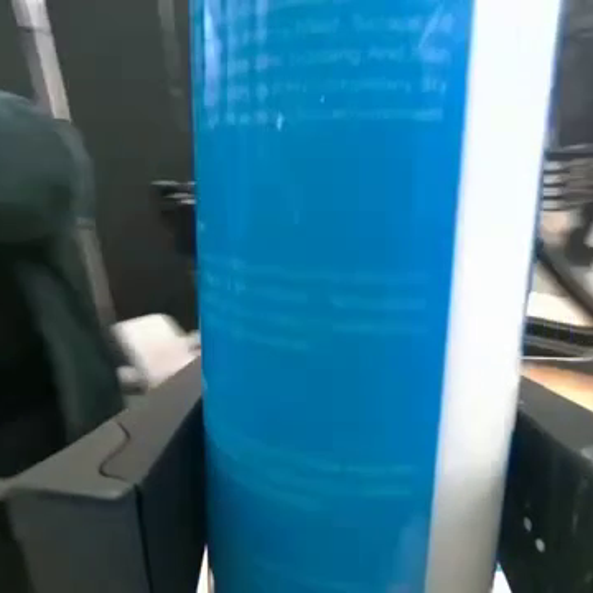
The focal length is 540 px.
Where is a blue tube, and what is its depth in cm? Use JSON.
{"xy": [354, 282], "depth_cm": 6.4}
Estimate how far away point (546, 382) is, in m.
0.564
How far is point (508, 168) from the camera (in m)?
0.064
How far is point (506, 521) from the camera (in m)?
0.079
